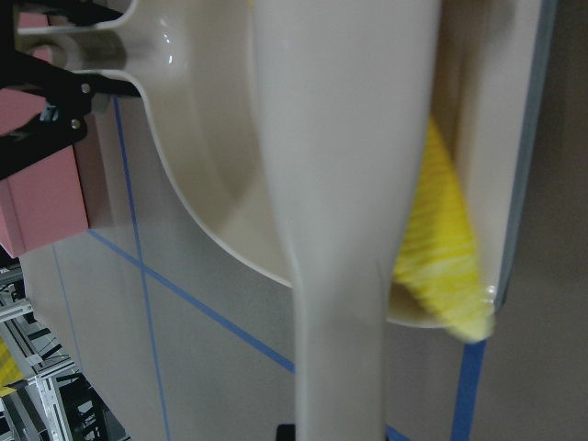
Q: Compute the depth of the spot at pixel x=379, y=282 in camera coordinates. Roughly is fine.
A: Roughly 124 mm.
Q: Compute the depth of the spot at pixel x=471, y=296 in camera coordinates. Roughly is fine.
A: Roughly 174 mm.
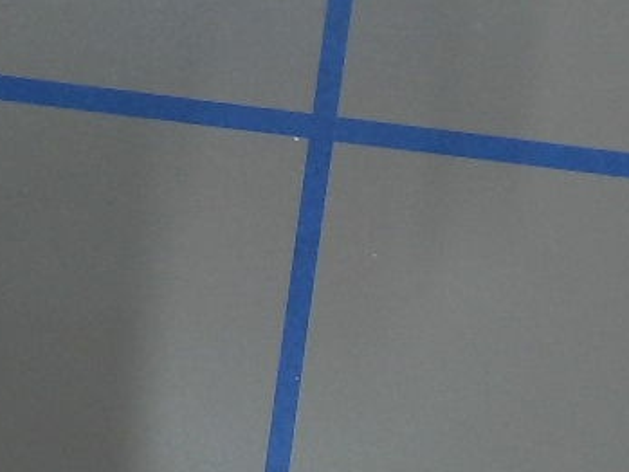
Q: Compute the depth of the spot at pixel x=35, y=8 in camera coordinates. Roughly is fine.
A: Roughly 336 mm.
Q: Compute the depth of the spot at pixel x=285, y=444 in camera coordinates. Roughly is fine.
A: Roughly 341 mm.
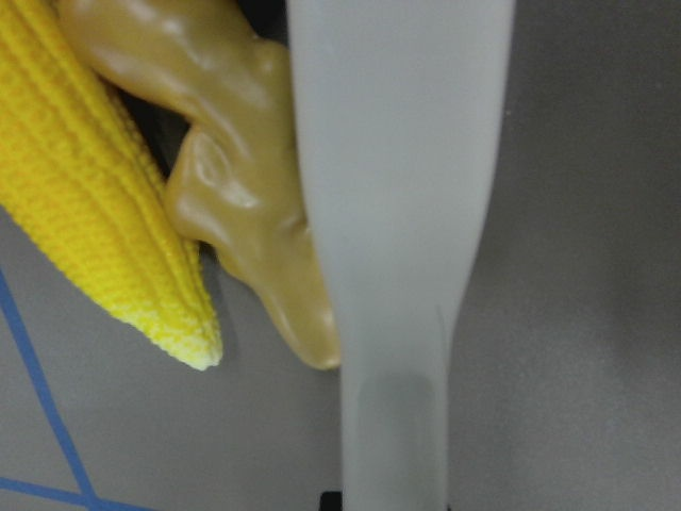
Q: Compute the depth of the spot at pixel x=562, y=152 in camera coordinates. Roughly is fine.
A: Roughly 135 mm.
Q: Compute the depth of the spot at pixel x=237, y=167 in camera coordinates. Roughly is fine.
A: Roughly 140 mm.
